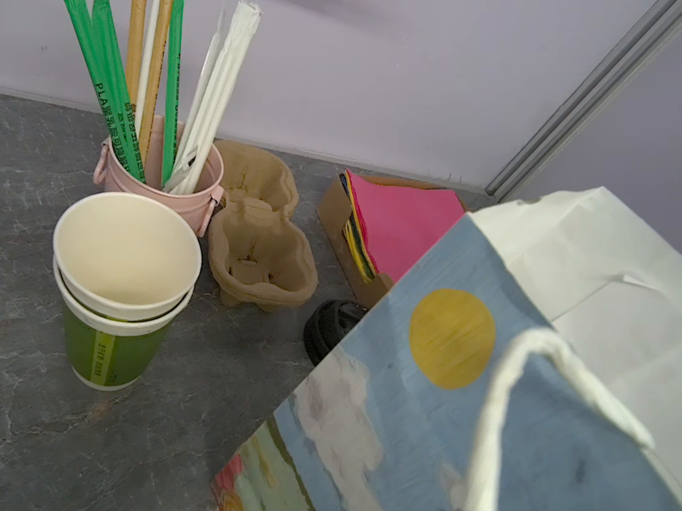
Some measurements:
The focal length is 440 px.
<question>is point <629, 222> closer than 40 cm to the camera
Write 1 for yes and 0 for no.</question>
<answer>1</answer>
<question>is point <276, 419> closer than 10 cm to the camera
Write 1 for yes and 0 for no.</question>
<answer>0</answer>
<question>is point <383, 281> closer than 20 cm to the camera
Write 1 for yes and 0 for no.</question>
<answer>0</answer>
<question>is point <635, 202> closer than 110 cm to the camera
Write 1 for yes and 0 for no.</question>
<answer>1</answer>
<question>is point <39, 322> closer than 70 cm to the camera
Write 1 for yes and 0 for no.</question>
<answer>1</answer>
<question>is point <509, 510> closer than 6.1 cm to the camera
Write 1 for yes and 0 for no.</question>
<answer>0</answer>
